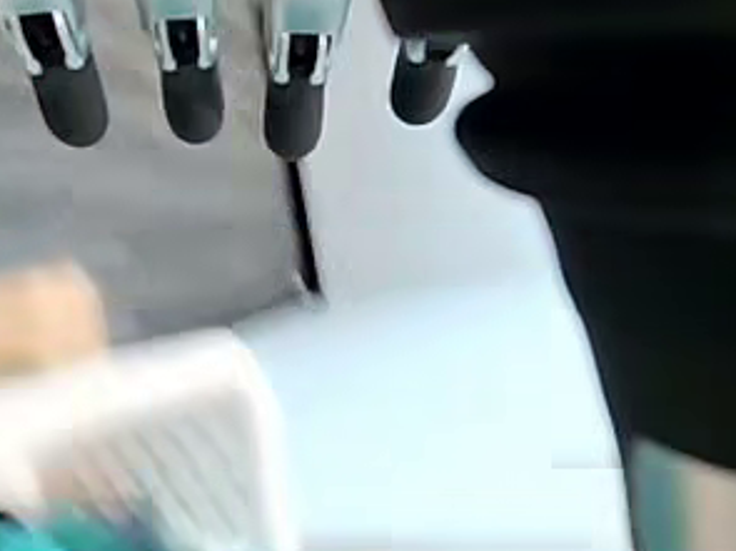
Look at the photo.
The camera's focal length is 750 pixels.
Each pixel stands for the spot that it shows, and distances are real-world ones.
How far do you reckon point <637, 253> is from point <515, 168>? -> about 0.016 m
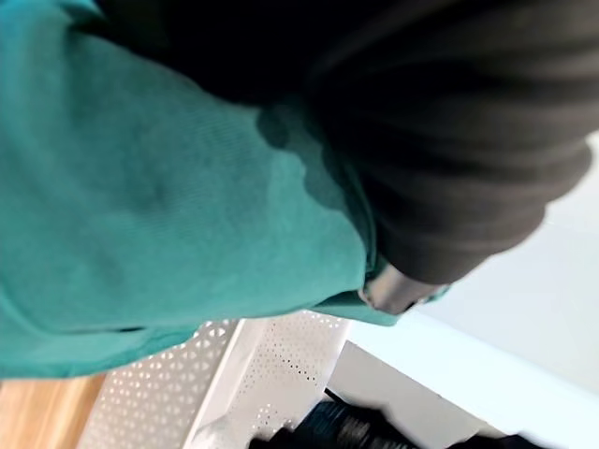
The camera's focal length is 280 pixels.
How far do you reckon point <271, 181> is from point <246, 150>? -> about 0.009 m
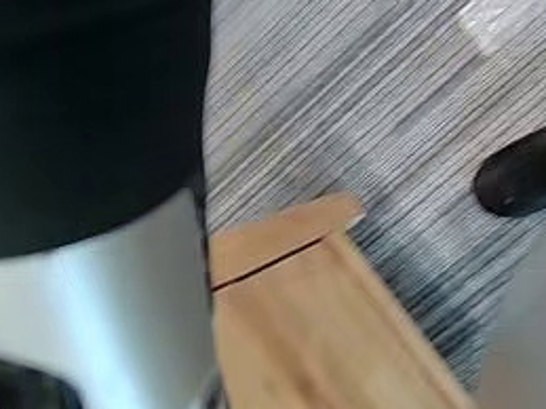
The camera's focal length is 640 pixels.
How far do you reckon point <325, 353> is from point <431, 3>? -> about 0.367 m
